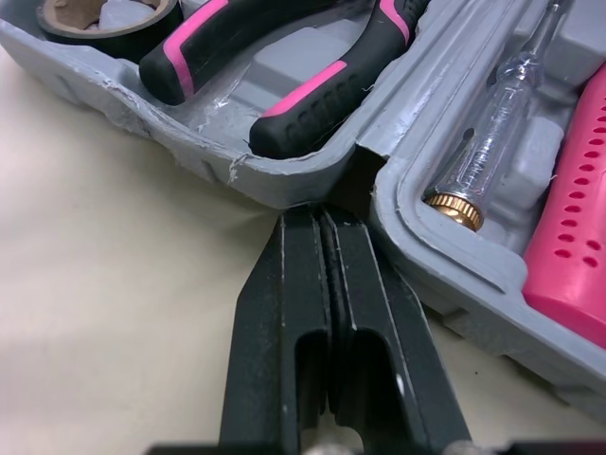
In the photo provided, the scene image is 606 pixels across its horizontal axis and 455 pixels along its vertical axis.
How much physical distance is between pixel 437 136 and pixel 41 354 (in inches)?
4.36

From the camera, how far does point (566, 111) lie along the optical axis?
12.8 centimetres

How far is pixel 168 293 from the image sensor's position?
0.10 metres

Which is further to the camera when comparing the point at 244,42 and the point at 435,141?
the point at 244,42

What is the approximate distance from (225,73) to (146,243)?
2.33 inches

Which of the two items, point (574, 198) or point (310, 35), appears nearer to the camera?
point (574, 198)

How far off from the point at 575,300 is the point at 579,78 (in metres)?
0.10

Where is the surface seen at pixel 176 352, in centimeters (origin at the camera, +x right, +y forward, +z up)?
(-3.1, 9.1, -3.1)

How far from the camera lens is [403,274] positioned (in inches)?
2.98

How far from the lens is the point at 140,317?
0.314 ft

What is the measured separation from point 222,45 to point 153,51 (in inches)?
0.87

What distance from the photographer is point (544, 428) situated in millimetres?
85

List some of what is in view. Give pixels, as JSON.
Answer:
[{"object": "clear tester pen", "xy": [488, 142]}]

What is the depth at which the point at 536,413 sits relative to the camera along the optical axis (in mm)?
86

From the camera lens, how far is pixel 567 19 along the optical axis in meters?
0.13

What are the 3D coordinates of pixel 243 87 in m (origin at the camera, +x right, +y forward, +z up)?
(-0.019, 0.120, 0.045)

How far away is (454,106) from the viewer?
0.09 meters

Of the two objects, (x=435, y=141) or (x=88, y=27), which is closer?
(x=435, y=141)
